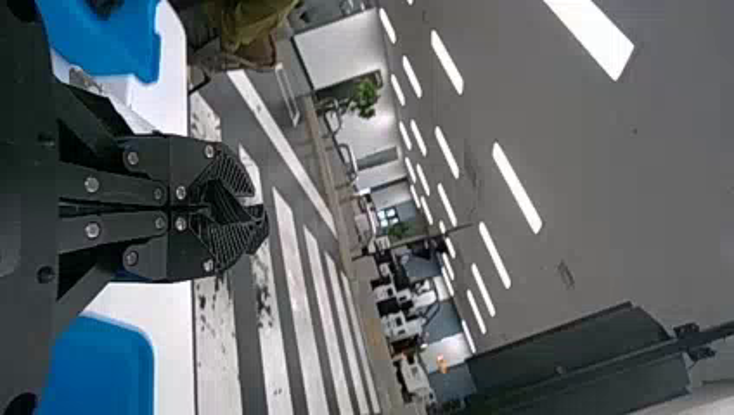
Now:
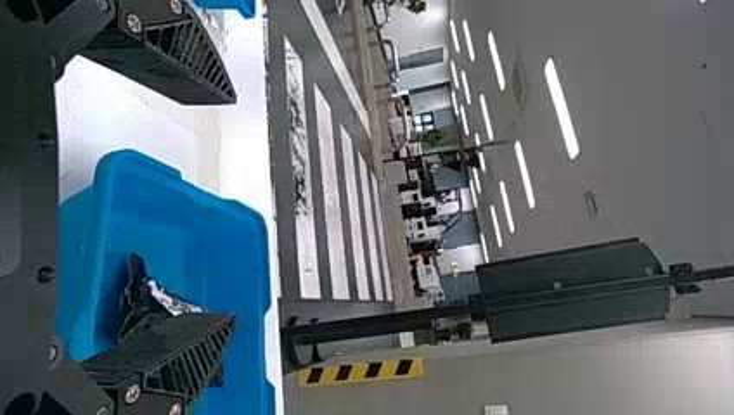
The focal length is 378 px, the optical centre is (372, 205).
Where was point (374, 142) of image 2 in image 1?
[341, 241]
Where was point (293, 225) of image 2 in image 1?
[256, 340]
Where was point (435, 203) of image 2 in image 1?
[411, 295]
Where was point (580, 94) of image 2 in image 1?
[530, 171]
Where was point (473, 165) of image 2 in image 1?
[442, 251]
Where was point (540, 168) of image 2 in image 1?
[508, 246]
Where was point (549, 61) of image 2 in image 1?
[495, 145]
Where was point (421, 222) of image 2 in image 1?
[399, 317]
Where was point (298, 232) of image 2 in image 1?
[263, 347]
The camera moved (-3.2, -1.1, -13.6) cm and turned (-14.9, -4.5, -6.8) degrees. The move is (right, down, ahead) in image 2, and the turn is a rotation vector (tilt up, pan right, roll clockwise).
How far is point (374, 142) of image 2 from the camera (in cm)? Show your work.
Match in image 1: (341, 241)
Lens distortion: small
With the camera's turn undone = (341, 241) rotated by (14.9, 4.5, 6.8) degrees = (373, 140)
Parallax in y = 140 - 142 = -2 px, too small to triangulate
Depth: about 728.2 cm
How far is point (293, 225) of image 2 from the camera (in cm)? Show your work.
Match in image 1: (256, 340)
Lens distortion: small
With the camera's turn undone = (256, 340) rotated by (14.9, 4.5, 6.8) degrees = (284, 223)
Parallax in x = 284 - 293 = -9 px, too small to triangulate
Depth: about 275.4 cm
